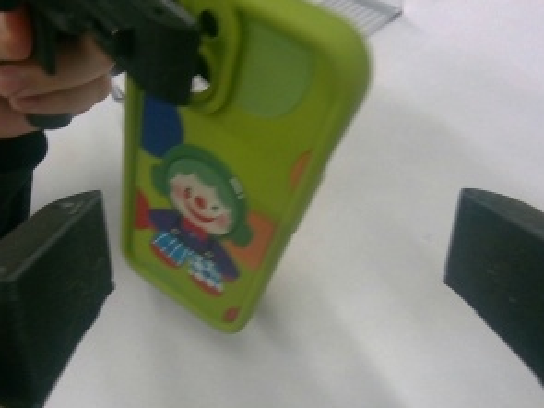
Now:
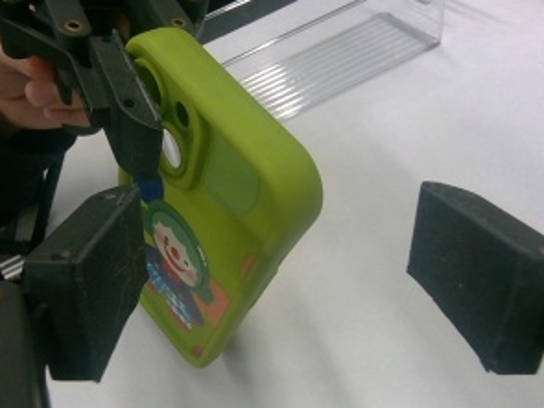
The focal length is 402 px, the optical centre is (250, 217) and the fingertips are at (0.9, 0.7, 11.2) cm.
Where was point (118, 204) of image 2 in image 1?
[74, 213]
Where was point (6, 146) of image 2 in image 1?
out of view
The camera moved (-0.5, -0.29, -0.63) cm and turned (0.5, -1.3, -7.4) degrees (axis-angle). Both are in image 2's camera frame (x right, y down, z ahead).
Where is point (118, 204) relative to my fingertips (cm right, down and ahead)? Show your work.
Same point in image 1: (74, 213)
Lens distortion: small
Without the rotation = (74, 213) rotated by (-0.5, 1.3, 7.4) degrees = (87, 195)
Disparity in x = 87 - 118 = -31 px
Pixels from centre = 87 - 250 = -163 px
Depth = (focal length × move right - pixels from centre × move ahead) / disparity = (402 × (-0.5) - (-163) × (-0.63)) / (-31) = (-201 - 102.69) / (-31) = -303.69 / (-31) = 9.8 cm
Right of the camera = (x - centre x) × depth / focal length = (118 - 250) × 9.8 / 402 = -3.2 cm
Down from the camera = (y - centre y) × depth / focal length = (204 - 217) × 9.8 / 402 = -0.3 cm
Offset = (right, down, depth) - fingertips = (-3.2, -0.3, 9.8) - (0.9, 0.7, 11.2) = (-4.1, -1.0, -1.4) cm
Between the fingers? maybe
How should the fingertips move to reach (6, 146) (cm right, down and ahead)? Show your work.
Same point in image 1: out of view, so can't triangulate
Depth ≈ 25.6 cm
Right of the camera ≈ -15.7 cm
Down from the camera ≈ -4.5 cm
Offset = (right, down, depth) - fingertips = (-15.7, -4.5, 25.6) - (0.9, 0.7, 11.2) = (-16.6, -5.2, 14.4) cm
Between the fingers? no
